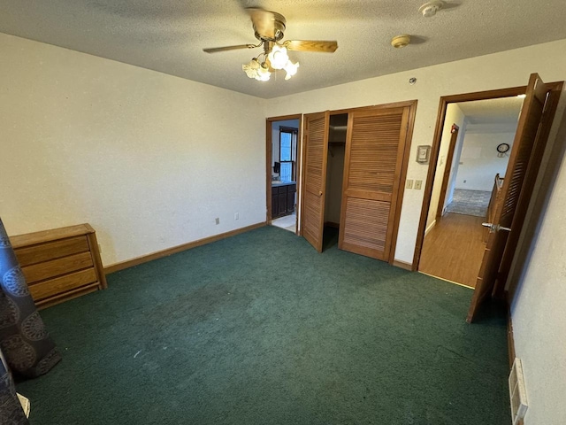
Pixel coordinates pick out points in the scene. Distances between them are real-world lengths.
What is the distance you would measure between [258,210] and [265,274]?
73.3 inches

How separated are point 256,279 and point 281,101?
2912mm

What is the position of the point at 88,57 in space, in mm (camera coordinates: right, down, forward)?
(-1917, -1524, 2289)

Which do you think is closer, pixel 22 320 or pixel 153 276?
pixel 22 320

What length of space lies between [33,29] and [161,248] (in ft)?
7.81

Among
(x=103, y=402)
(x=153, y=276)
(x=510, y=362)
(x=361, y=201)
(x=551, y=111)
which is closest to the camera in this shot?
(x=103, y=402)

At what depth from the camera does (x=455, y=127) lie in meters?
4.33

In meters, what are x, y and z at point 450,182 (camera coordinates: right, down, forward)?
(4.36, -0.77, 6.04)

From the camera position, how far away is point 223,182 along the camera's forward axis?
3.74 metres

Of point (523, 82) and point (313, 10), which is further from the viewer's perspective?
point (523, 82)

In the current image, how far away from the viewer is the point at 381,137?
2879 millimetres

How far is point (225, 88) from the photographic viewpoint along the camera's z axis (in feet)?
11.2

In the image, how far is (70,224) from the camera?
2.42 meters

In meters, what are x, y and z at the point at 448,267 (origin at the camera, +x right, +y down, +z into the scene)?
(2.14, 0.71, 2.99)

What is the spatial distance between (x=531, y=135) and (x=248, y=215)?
3623 mm

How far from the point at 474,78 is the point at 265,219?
353 cm

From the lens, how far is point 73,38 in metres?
1.95

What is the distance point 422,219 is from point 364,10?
7.26 feet

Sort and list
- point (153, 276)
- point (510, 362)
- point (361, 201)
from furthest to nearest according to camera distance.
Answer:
point (361, 201) → point (153, 276) → point (510, 362)

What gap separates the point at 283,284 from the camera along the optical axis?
2580mm

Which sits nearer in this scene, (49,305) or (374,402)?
(374,402)

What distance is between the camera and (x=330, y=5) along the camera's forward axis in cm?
144

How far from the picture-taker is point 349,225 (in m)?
3.38
